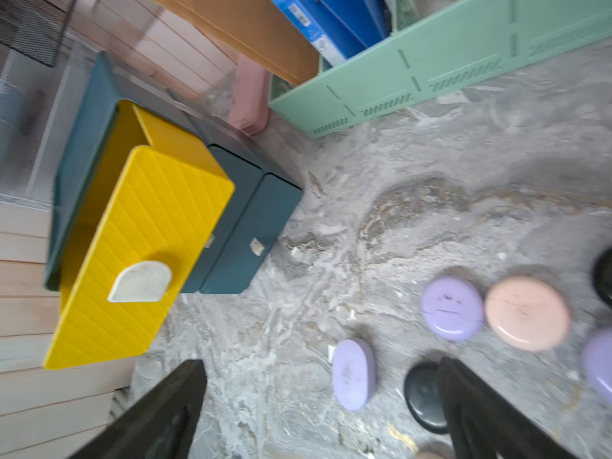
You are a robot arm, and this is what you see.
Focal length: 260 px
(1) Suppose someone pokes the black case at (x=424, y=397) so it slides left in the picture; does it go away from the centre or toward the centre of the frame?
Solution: toward the centre
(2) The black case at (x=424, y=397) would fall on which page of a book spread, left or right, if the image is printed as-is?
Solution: right
